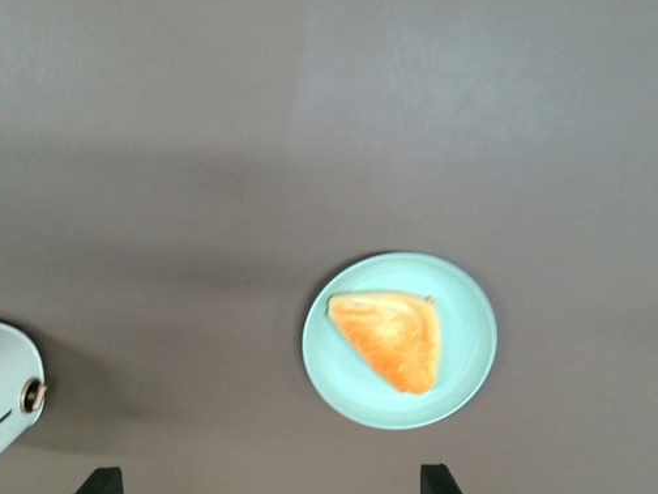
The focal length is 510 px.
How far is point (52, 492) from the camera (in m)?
0.64
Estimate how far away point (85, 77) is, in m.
0.48
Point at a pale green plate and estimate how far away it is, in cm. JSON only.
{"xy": [357, 392], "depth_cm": 56.0}
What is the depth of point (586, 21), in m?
0.45
